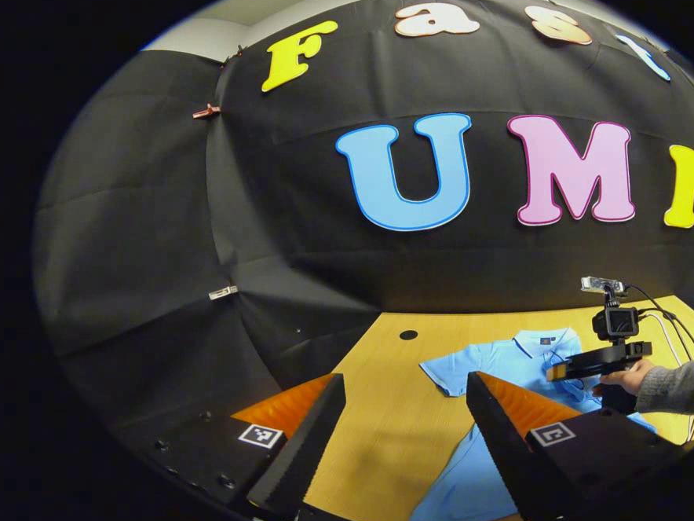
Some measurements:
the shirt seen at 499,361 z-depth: 45.9 cm.
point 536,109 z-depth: 37.2 cm.
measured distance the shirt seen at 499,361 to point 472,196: 45.9 cm.
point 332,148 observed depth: 62.8 cm.
